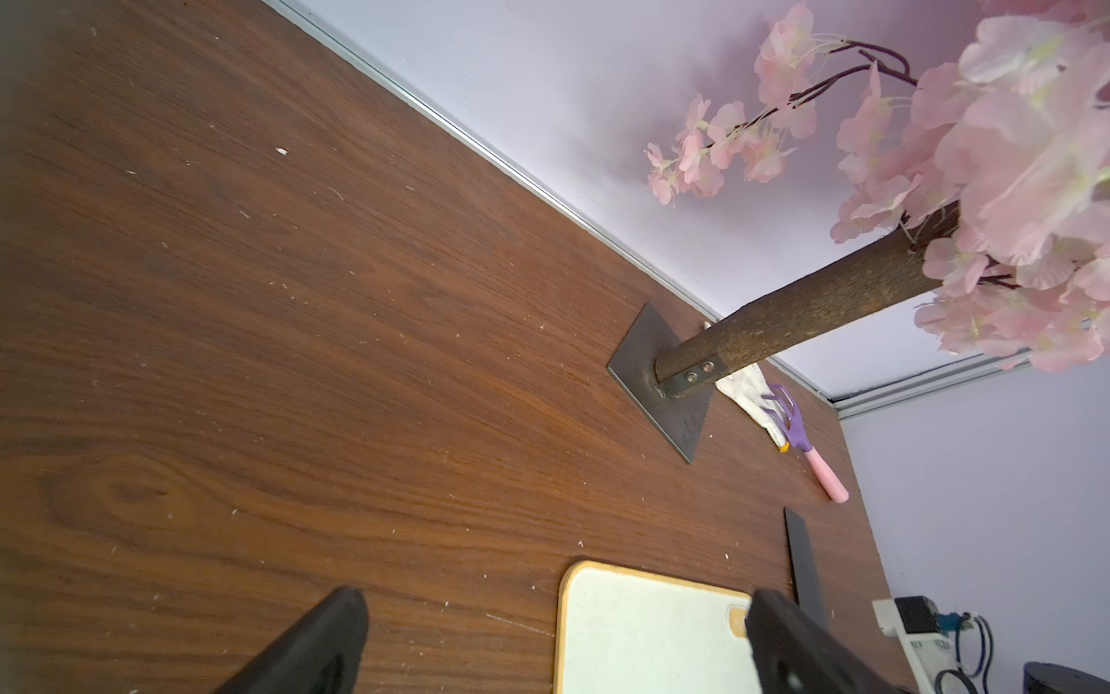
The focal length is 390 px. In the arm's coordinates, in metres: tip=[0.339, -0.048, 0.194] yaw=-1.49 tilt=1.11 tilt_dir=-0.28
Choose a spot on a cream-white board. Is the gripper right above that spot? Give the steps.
Cream-white board: pixel (653, 632)
Spot straight below the gripper: (379, 602)
Gap right in the picture ≈ 0.217 m
Gap up in the picture ≈ -0.020 m
Picture right, in the arm's axes = (cos(yaw), sin(yaw)) = (cos(-1.49), sin(-1.49)) = (0.081, -0.997)
Picture up, in the arm's axes = (-sin(yaw), cos(yaw)) = (0.997, 0.081)
Move = gap right × picture right + gap up × picture up = 0.217 × (0.081, -0.997) + (-0.020) × (0.997, 0.081) = (-0.002, -0.218) m
Target = tip + move = (0.339, -0.048) + (-0.002, -0.218) = (0.337, -0.266) m
Distance to move = √((-0.002)² + (-0.218)²) = 0.218 m
Lined up (within 0.02 m)? 0.218 ≥ 0.02, so no
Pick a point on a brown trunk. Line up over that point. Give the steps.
Brown trunk: pixel (876, 278)
Spot straight below the gripper: (379, 602)
Gap right in the picture ≈ 0.263 m
Gap up in the picture ≈ 0.194 m
Picture right, in the arm's axes = (cos(yaw), sin(yaw)) = (cos(-1.49), sin(-1.49)) = (0.081, -0.997)
Picture up, in the arm's axes = (-sin(yaw), cos(yaw)) = (0.997, 0.081)
Move = gap right × picture right + gap up × picture up = 0.263 × (0.081, -0.997) + 0.194 × (0.997, 0.081) = (0.215, -0.246) m
Target = tip + move = (0.339, -0.048) + (0.215, -0.246) = (0.554, -0.294) m
Distance to move = √(0.215² + (-0.246)²) = 0.327 m
Already lined up (within 0.02 m)? 0.327 ≥ 0.02, so no
